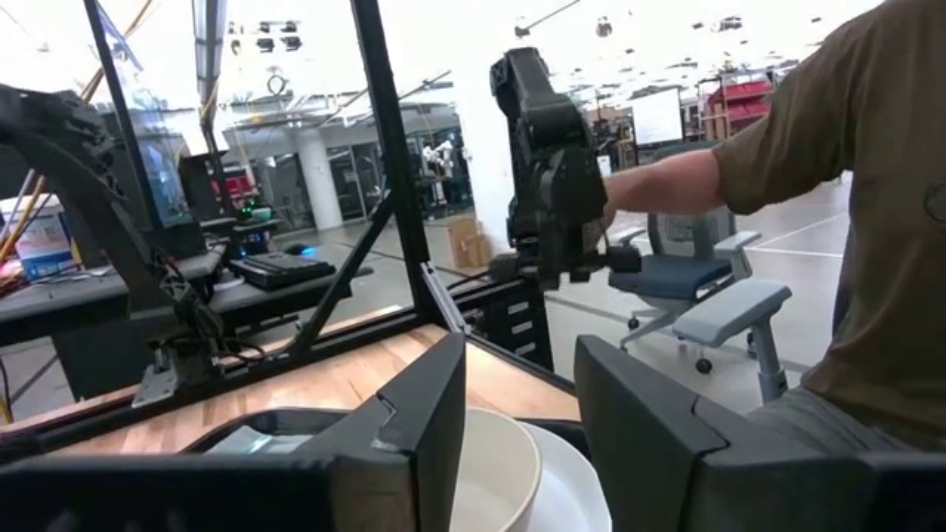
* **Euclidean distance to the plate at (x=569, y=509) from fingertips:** 28.8 cm.
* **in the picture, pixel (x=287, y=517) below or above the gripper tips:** Below.
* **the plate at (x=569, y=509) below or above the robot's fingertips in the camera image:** Below.
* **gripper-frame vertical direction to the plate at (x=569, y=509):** Down.
